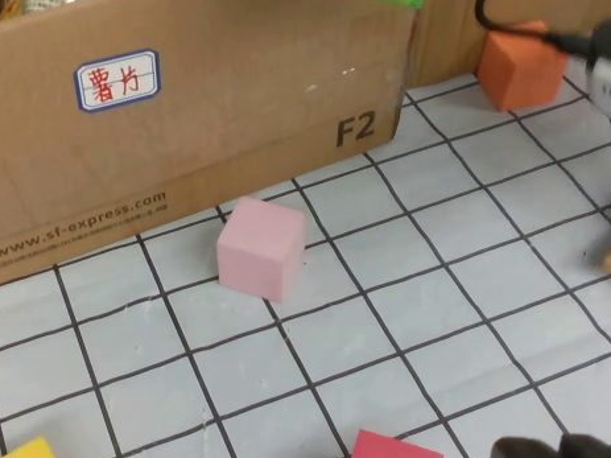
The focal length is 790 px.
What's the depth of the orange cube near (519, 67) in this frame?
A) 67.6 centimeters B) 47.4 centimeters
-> B
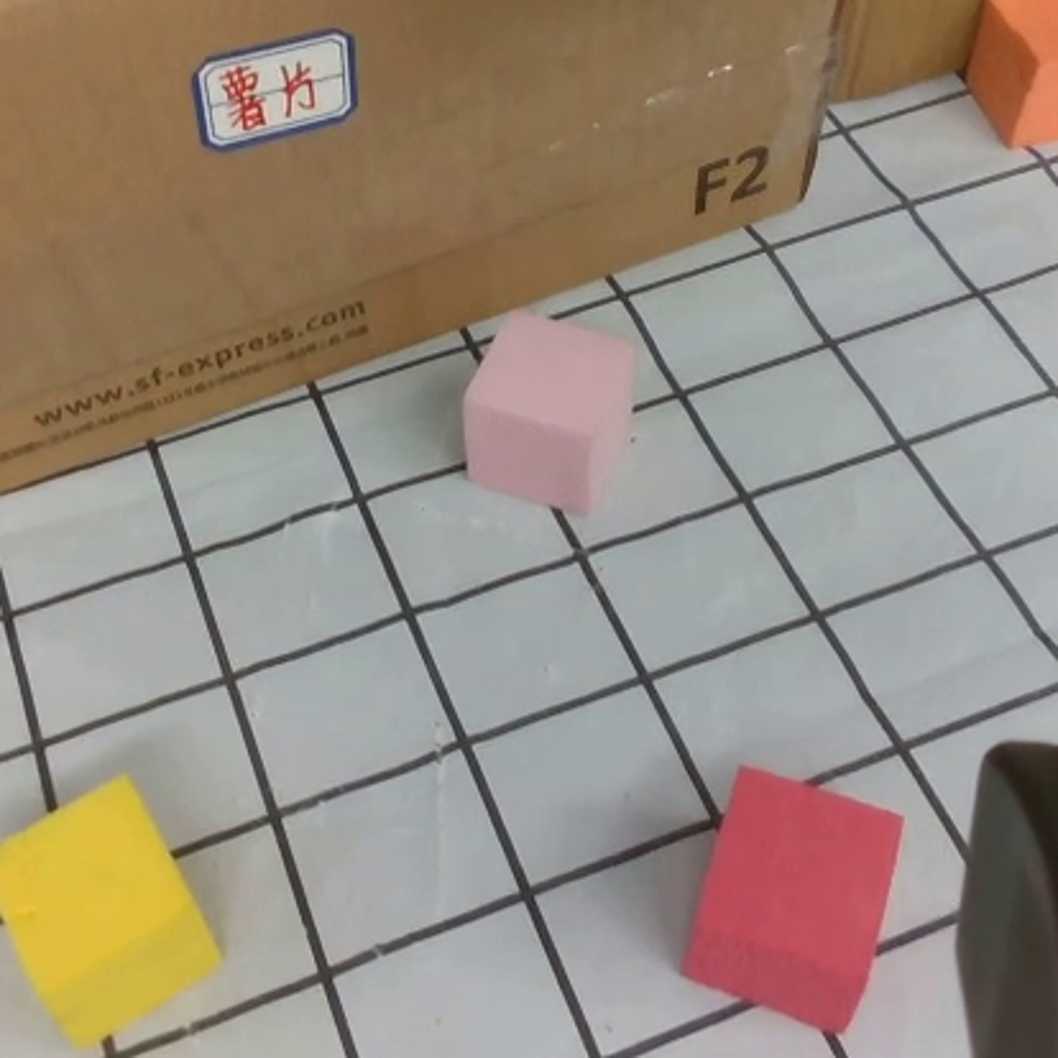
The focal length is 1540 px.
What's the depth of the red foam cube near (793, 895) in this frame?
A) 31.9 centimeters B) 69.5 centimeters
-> A
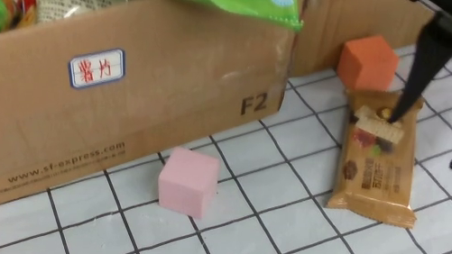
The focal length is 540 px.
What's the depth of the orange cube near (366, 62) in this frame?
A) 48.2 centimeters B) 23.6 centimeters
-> A
